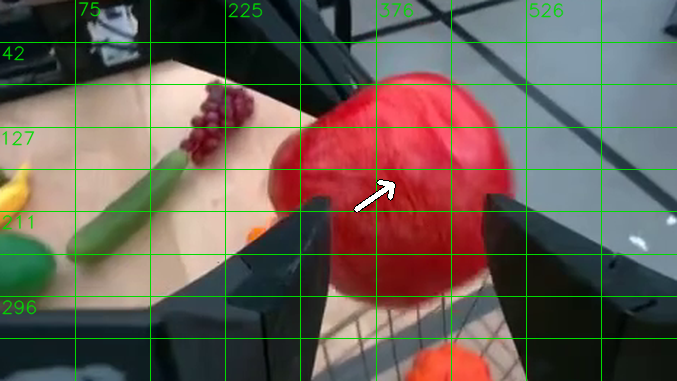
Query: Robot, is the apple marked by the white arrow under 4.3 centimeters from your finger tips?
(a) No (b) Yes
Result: (b)
